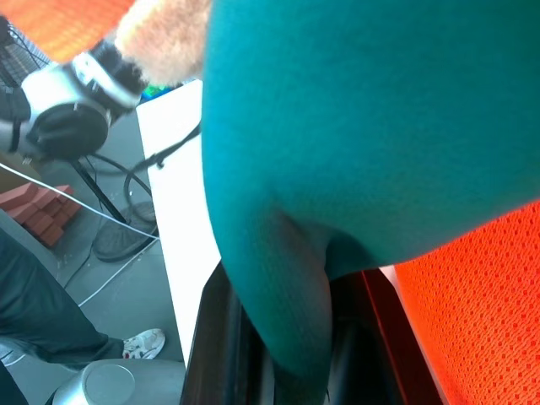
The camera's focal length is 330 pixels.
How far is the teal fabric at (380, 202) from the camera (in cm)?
5.6
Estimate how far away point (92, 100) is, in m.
0.262
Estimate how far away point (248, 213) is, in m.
0.053
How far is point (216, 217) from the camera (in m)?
0.056
